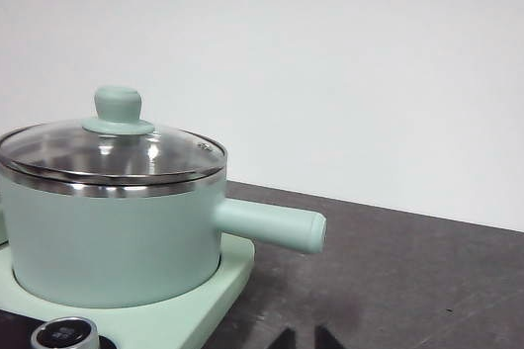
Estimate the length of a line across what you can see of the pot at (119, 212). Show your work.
Physical size: about 15.2 cm
Opposite edges: (120, 87), (183, 292)
Apparent size = sqrt((183 - 120)^2 + (292 - 87)^2) = 214 px
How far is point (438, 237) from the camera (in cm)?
64.0
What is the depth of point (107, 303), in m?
0.300
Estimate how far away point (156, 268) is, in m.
0.304
